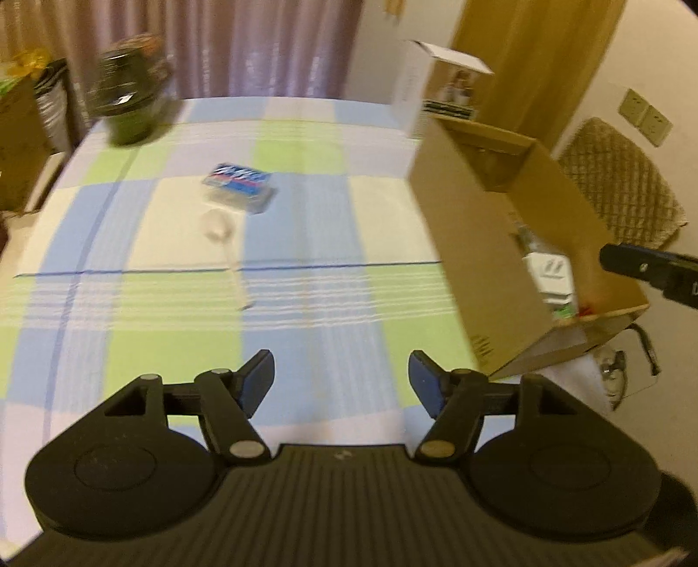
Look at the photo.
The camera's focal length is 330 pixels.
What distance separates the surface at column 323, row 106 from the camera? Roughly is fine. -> That's 62cm.
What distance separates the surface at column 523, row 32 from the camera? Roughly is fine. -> That's 54cm.
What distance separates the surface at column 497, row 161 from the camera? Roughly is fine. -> That's 49cm.
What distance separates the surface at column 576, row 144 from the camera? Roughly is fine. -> That's 72cm.
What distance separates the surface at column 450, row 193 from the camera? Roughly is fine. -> That's 38cm.
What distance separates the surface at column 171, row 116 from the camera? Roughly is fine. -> That's 52cm.
